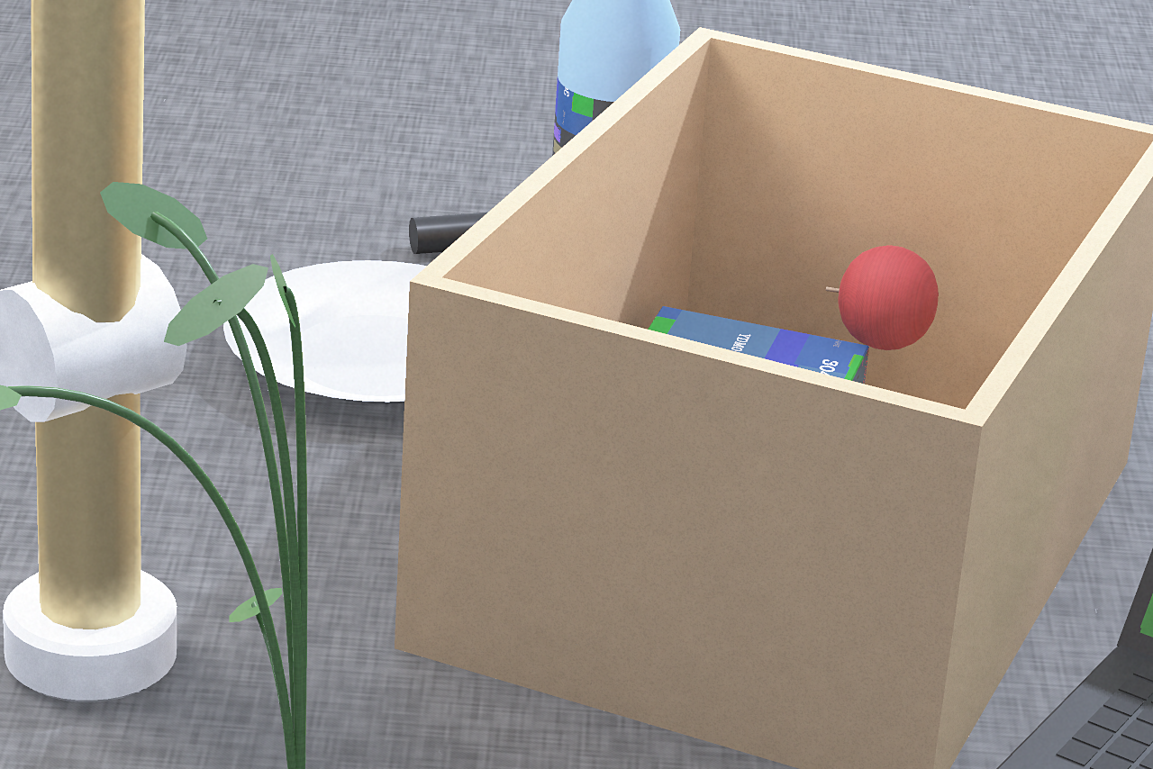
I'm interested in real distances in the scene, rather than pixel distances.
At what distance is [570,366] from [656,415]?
0.162 feet

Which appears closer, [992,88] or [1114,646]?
[1114,646]

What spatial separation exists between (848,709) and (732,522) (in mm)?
113

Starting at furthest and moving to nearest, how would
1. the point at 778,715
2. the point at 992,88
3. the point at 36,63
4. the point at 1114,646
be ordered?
the point at 992,88 → the point at 1114,646 → the point at 778,715 → the point at 36,63

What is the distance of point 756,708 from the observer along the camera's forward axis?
62.27 inches

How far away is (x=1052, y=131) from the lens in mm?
1807

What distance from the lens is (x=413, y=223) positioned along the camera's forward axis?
207.8 centimetres

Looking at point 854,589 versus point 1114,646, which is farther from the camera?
point 1114,646

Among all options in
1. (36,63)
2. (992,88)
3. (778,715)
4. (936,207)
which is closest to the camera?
(36,63)

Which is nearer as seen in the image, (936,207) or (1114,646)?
(1114,646)

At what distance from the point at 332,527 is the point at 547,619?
0.203 meters

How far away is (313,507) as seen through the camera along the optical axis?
1.785 metres

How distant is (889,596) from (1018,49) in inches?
41.26

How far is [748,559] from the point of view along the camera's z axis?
1.545 meters

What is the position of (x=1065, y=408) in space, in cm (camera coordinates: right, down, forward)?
(26.0, 1.3, 165.1)

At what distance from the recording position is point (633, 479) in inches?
61.14

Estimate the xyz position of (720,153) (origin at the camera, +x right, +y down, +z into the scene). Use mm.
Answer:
(88, -142, 1902)

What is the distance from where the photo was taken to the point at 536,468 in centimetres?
157.4

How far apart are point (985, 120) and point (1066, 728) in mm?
395

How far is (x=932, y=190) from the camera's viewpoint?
185.4cm

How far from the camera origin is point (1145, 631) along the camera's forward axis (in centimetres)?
168.3

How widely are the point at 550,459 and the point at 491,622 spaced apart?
0.360 ft

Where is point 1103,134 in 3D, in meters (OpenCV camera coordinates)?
(0.305, -0.145, 1.795)
